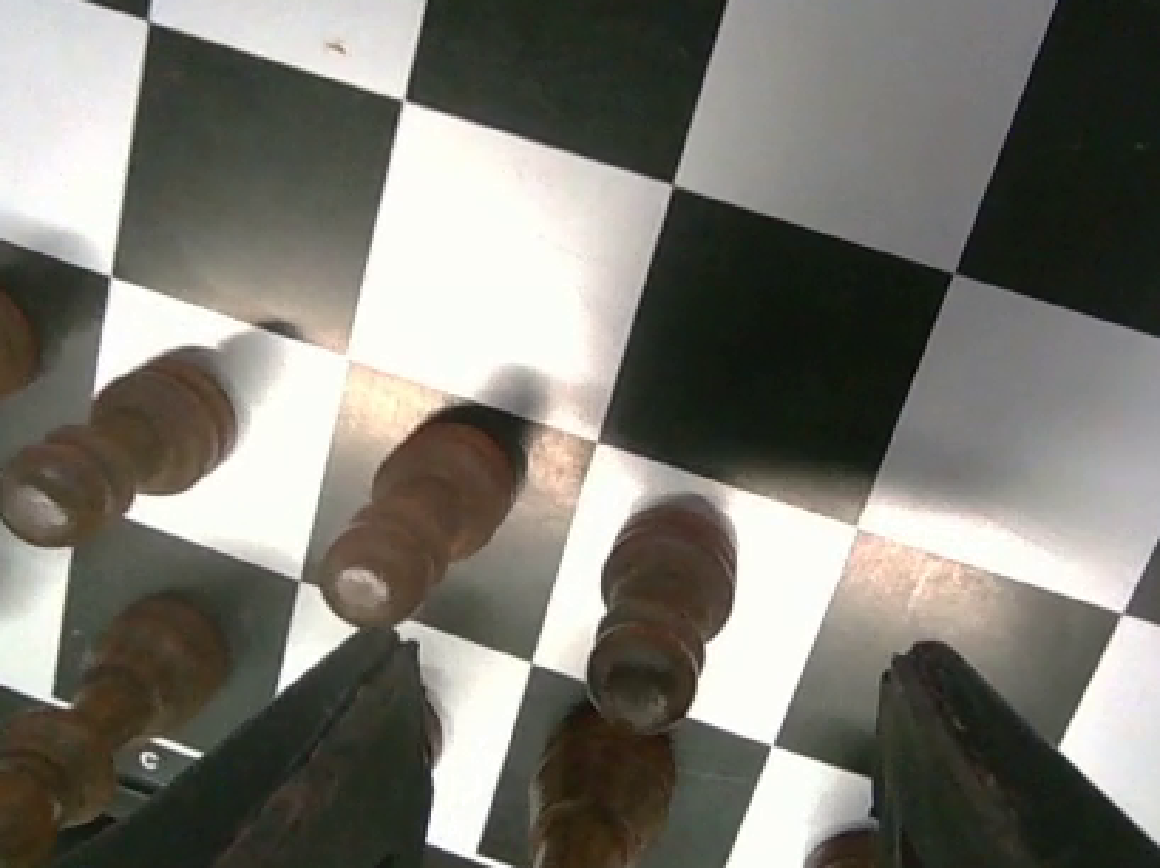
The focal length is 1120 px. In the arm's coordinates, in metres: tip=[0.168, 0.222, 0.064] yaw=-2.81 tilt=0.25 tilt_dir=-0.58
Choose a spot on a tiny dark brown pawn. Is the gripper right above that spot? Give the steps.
Tiny dark brown pawn: pixel (157, 435)
Spot straight below the gripper: (692, 586)
Gap right in the picture ≈ -0.063 m
Gap up in the picture ≈ 0.011 m
Picture right, in the arm's axes = (cos(yaw), sin(yaw)) = (cos(-2.81), sin(-2.81)) = (-0.946, -0.326)
Picture up, in the arm's axes = (-sin(yaw), cos(yaw)) = (0.326, -0.946)
Move = gap right × picture right + gap up × picture up = -0.063 × (-0.946, -0.326) + 0.011 × (0.326, -0.946) = (0.063, 0.010) m
Target = tip + move = (0.168, 0.222) + (0.063, 0.010) = (0.231, 0.232) m
Distance to move = √(0.063² + 0.010²) = 0.064 m
Lined up (within 0.02 m)? 0.064 ≥ 0.02, so no
